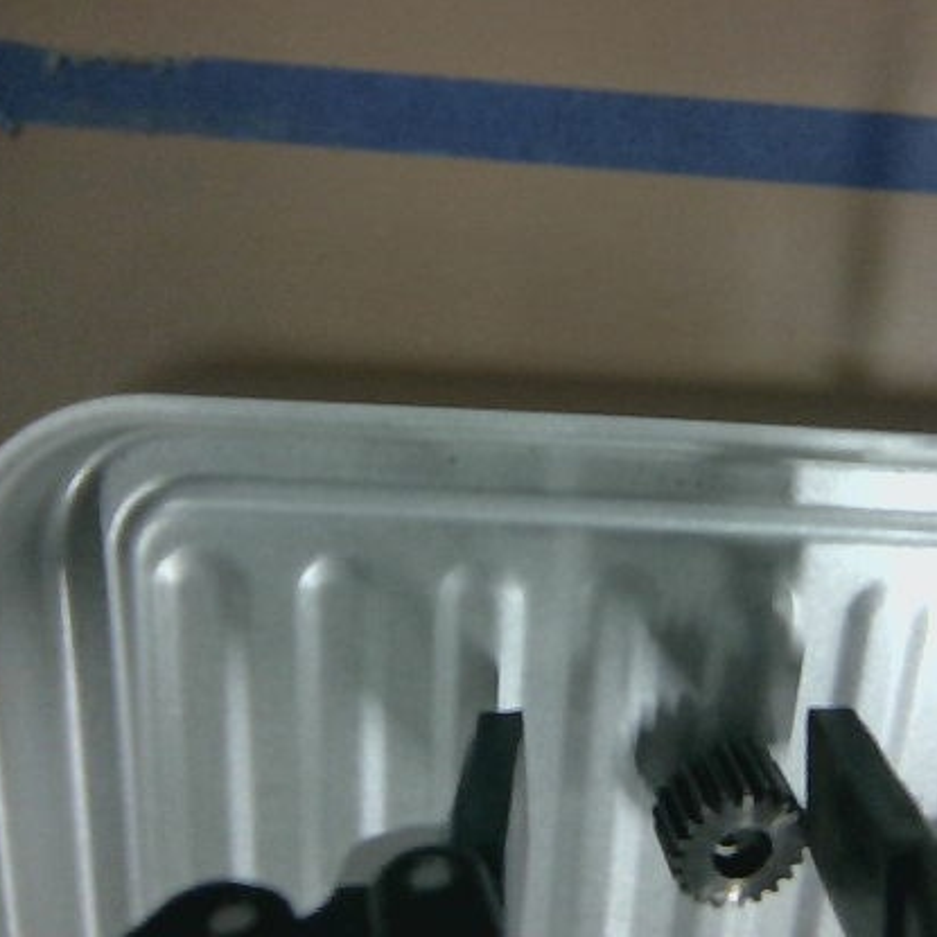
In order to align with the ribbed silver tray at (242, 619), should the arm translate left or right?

Left.

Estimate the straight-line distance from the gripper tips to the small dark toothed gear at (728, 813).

The fingertips are 1.5 cm from the small dark toothed gear at (728, 813).

